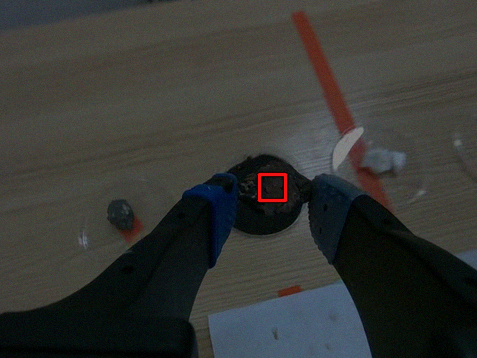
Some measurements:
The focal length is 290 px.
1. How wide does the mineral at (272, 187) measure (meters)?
Somewhere near 0.026 meters.
